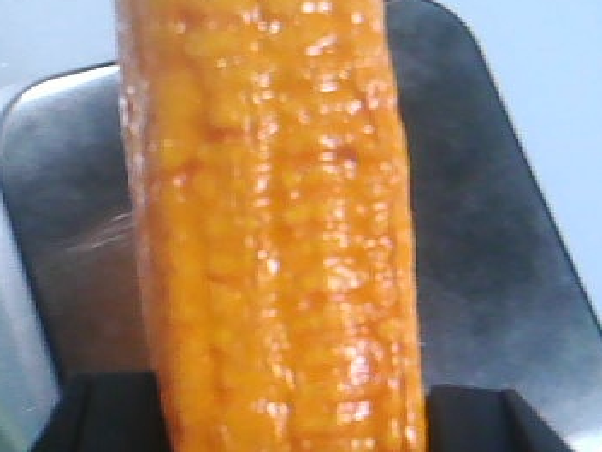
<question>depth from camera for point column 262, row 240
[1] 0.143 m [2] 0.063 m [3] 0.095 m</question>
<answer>3</answer>
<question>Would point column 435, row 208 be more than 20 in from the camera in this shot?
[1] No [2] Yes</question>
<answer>1</answer>
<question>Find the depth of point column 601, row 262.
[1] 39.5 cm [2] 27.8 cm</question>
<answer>2</answer>
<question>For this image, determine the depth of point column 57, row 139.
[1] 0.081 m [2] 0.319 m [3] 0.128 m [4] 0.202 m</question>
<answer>4</answer>
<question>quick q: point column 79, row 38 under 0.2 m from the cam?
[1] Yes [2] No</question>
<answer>2</answer>
